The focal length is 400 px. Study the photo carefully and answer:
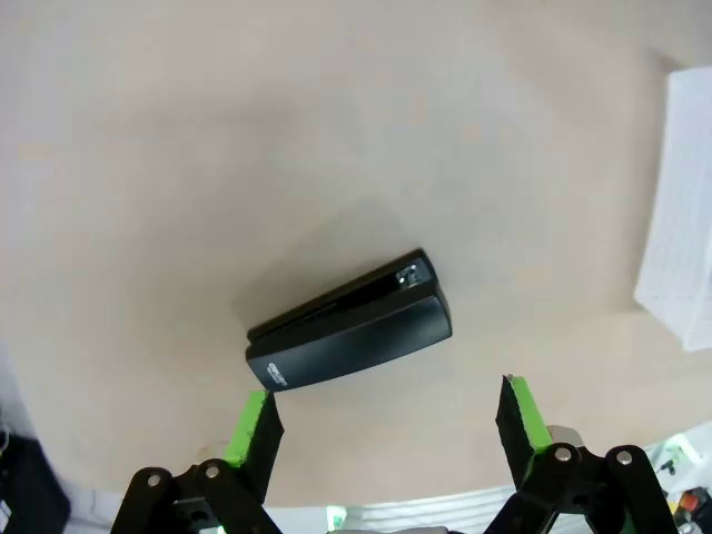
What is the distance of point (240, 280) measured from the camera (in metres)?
0.24

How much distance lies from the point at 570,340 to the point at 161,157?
1.035 ft

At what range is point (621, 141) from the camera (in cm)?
23.9

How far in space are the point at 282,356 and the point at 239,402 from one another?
81 millimetres

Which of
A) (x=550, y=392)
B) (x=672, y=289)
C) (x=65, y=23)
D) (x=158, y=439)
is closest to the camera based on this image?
(x=65, y=23)

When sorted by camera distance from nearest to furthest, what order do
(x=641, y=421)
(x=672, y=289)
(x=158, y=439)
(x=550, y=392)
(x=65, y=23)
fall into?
(x=65, y=23), (x=672, y=289), (x=158, y=439), (x=550, y=392), (x=641, y=421)

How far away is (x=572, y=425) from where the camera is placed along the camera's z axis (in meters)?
0.32

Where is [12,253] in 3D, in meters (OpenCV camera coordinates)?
(-0.240, -0.014, 0.207)

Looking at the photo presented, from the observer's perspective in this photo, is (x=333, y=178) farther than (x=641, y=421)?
No

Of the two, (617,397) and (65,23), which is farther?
(617,397)

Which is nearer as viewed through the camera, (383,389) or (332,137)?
(332,137)

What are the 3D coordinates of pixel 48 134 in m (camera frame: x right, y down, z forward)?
(-0.193, -0.087, 0.189)

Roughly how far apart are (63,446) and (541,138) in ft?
1.46

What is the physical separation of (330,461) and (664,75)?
1.346 feet

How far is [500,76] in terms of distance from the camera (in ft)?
0.71

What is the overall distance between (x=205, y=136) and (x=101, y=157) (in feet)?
0.22

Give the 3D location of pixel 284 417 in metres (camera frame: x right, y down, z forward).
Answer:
(-0.052, 0.103, 0.273)

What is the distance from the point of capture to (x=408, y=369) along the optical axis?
27.2cm

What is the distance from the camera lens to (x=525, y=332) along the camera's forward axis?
0.908 feet

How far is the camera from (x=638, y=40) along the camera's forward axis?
8.45 inches

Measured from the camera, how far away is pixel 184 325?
241mm

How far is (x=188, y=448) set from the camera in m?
0.27

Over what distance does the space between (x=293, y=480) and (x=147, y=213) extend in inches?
9.09
